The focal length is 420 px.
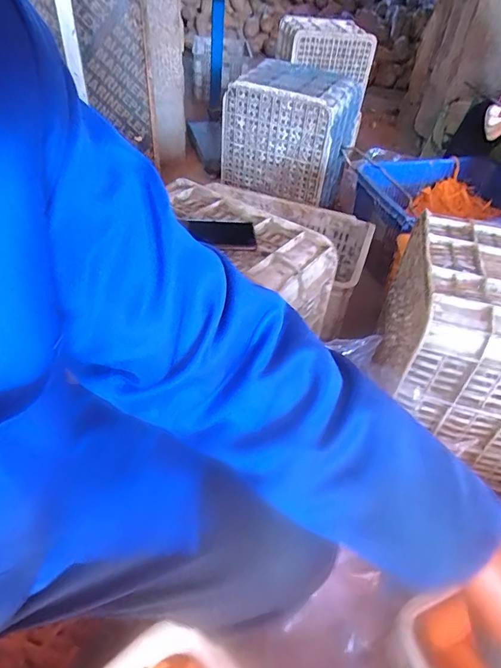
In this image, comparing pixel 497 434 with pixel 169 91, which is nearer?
pixel 497 434

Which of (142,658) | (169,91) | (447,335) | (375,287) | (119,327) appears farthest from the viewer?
(169,91)

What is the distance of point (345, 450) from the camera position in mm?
283

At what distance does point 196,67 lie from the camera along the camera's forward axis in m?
2.499

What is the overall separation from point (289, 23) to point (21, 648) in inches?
90.18

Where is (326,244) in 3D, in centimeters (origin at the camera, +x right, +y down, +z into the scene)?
(11.6, -13.6, 63.8)

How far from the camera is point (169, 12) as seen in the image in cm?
162.9

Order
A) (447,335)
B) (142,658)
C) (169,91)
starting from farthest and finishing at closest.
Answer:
1. (169,91)
2. (447,335)
3. (142,658)

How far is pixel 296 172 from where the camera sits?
130.6 centimetres

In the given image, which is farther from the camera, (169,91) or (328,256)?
(169,91)

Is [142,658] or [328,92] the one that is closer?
[142,658]

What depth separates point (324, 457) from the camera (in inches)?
11.16

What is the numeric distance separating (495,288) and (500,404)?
6.38 inches

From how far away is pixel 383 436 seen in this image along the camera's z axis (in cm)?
28.1

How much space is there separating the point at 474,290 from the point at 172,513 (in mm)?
499

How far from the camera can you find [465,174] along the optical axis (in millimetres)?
1610

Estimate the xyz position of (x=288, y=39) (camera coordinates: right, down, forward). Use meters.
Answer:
(0.170, -1.304, 1.857)

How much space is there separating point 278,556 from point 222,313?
19.3cm

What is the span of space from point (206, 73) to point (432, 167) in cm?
162.4

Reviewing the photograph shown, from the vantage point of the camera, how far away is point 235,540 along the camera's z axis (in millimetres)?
325

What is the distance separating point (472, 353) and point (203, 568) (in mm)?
412

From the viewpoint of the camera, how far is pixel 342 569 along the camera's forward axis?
57.3 cm

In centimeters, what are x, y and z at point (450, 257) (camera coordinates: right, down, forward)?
(30.4, -11.6, 63.8)
